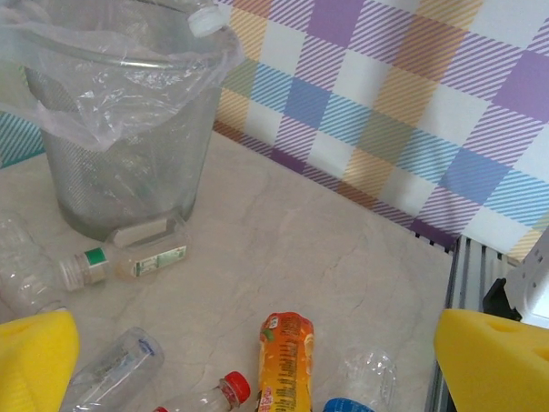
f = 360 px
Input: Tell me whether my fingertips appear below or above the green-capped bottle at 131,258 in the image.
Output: In the image, the fingertips are below the green-capped bottle at 131,258.
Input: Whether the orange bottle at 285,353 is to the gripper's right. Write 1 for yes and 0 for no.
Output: 1
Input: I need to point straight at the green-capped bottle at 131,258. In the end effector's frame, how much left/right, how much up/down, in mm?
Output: It's 155 millimetres left and 200 millimetres down.
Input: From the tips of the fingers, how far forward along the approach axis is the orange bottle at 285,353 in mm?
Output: 195 millimetres ahead.
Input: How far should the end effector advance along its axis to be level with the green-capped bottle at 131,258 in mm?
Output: About 305 millimetres.
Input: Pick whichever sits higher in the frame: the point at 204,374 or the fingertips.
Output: In the frame, the fingertips appear higher than the point at 204,374.
